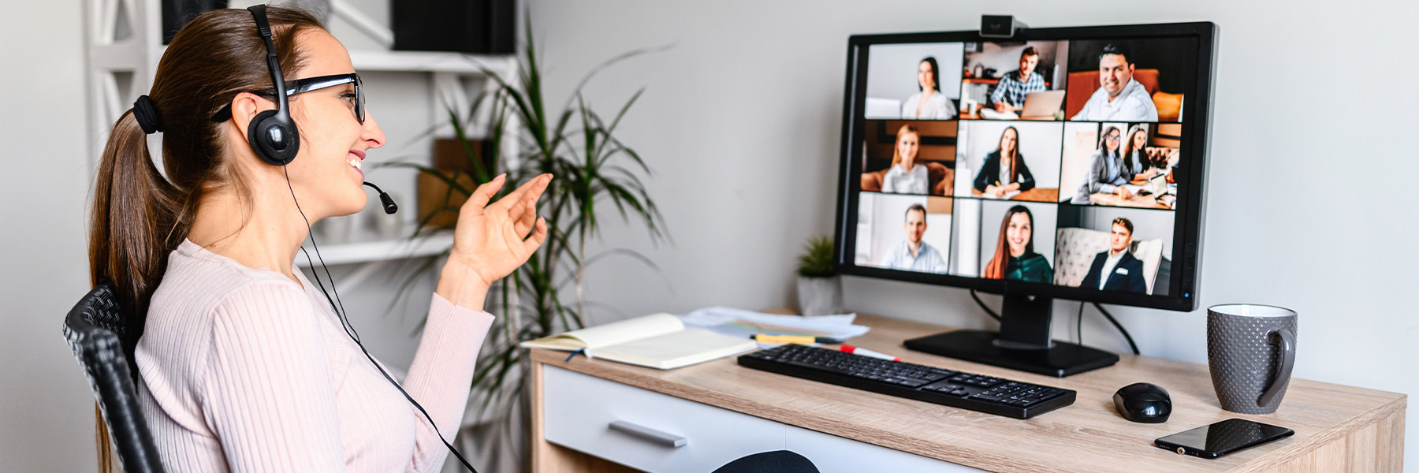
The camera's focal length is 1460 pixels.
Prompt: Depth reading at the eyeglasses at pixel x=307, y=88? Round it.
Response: ~5 feet

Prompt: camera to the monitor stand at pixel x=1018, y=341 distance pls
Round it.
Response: ~6 feet

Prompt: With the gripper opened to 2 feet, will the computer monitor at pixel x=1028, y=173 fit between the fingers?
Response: Yes

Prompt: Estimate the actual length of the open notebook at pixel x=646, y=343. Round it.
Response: ~1 foot

